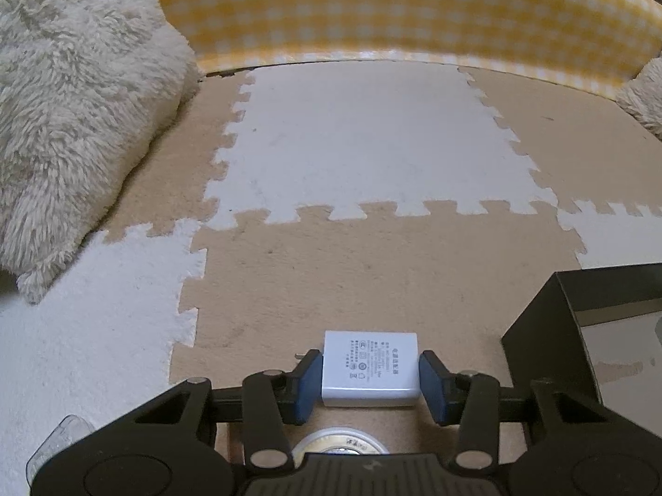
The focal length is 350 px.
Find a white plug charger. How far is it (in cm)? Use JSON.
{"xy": [368, 369], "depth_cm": 15.1}
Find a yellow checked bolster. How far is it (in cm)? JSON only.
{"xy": [497, 4], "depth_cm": 32.2}
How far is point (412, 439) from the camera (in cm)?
16.2
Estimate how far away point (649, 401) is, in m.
0.17
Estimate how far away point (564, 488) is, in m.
0.05
